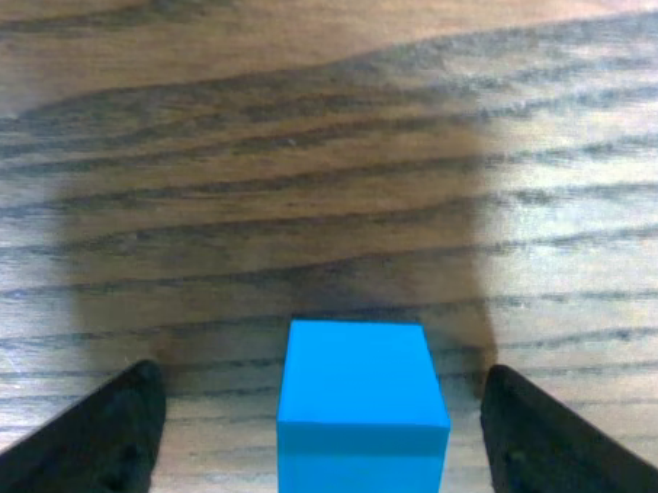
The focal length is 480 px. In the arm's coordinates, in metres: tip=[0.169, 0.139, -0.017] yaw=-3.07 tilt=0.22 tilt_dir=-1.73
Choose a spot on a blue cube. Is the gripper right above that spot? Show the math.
Blue cube: at (362, 365)
Where the gripper would land: (324, 384)
Gap right in the image ≈ 0.007 m
Gap up in the image ≈ 0.014 m
Image right, in the arm's axes = (cos(yaw), sin(yaw)) = (cos(-3.07), sin(-3.07)) = (-0.997, -0.072)
Image up, in the arm's axes = (-sin(yaw), cos(yaw)) = (0.072, -0.997)
Move = gap right · image right + gap up · image up = 0.007 · (-0.997, -0.072) + 0.014 · (0.072, -0.997) = (-0.006, -0.014) m
Goal = tip + move = (0.169, 0.139) + (-0.006, -0.014) = (0.163, 0.125) m
Length of the move = √((-0.006)² + (-0.014)²) = 0.015 m
Lined up (within 0.02 m)? 0.015 < 0.02, so yes
